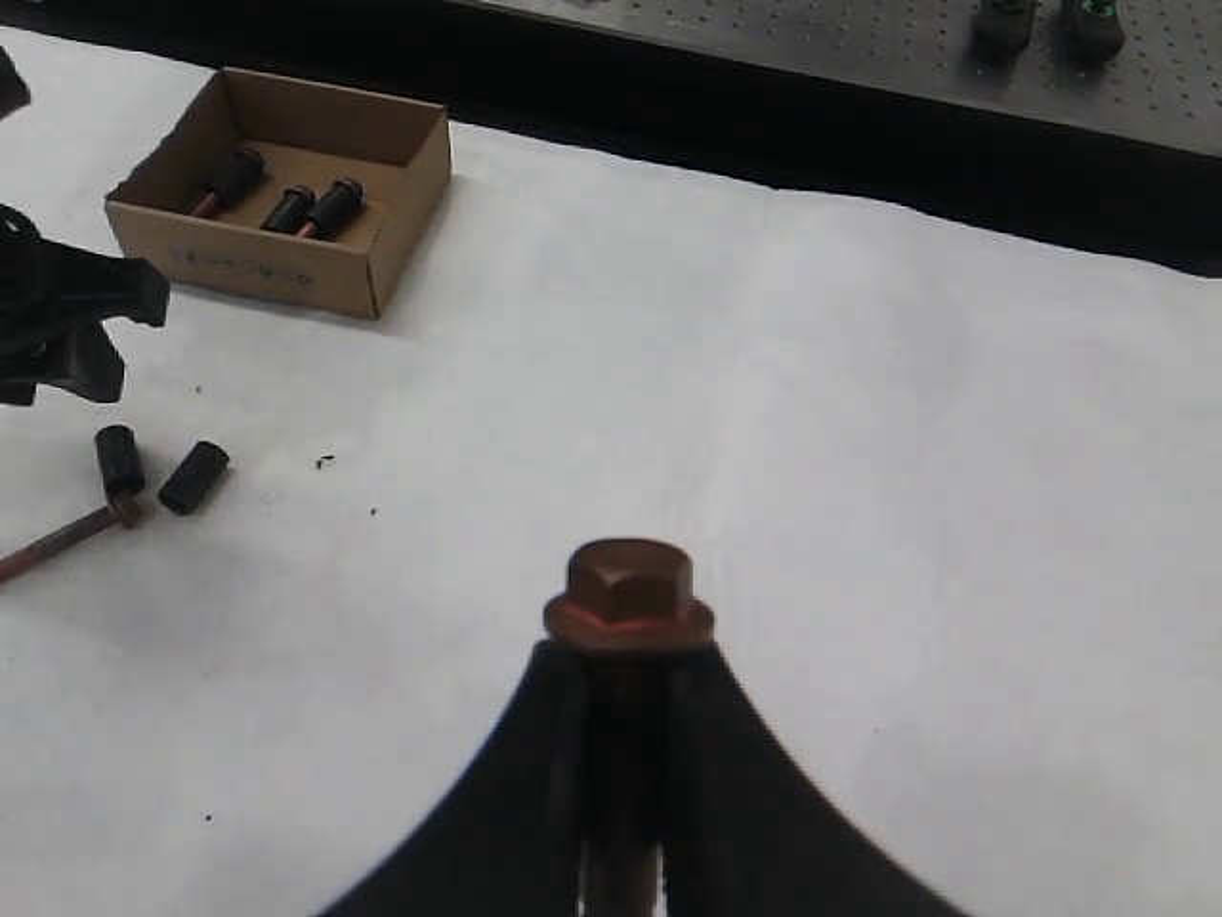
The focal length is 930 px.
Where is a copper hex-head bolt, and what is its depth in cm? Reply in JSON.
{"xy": [631, 602], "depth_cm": 10.2}
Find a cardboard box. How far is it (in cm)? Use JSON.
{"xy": [316, 132], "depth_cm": 61.4}
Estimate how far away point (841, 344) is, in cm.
55.4
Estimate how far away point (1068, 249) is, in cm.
66.9
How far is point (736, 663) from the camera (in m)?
0.42
